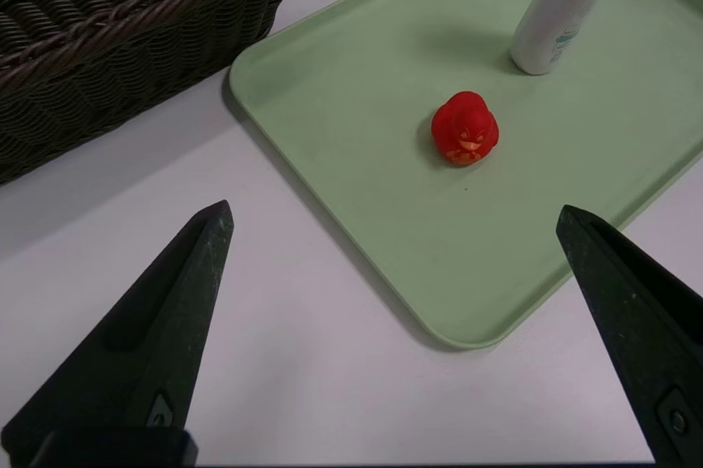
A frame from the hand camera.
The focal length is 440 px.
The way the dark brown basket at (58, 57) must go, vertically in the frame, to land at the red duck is down.
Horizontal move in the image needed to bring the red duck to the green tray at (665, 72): right.
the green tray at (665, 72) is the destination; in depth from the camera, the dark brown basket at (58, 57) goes farther
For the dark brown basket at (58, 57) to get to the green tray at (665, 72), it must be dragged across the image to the right.
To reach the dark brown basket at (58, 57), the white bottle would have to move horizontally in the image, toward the left.
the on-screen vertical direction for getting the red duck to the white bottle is up
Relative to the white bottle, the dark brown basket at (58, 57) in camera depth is closer.
